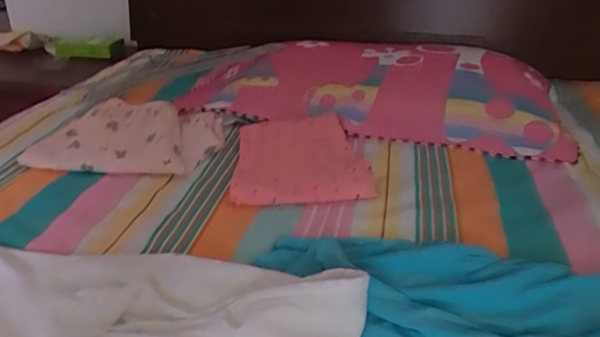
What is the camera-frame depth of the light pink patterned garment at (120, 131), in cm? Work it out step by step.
Edge pixels: (18, 161), (221, 117)
Physical size parallel to the image plane ≈ 35.6 cm
Size in the image = √((221 - 18)² + (161 - 117)²) = 208 px
Focal length ≈ 500 px
Depth = focal length · physical size / size in the image = 500 · 35.6 / 208 = 85.6 cm
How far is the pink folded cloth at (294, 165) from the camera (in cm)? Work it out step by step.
Edge pixels: (229, 185), (372, 172)
Physical size parallel to the image plane ≈ 23.1 cm
Size in the image = √((372 - 229)² + (185 - 172)²) = 144 px
Depth = focal length · physical size / size in the image = 500 · 23.1 / 144 = 80.2 cm
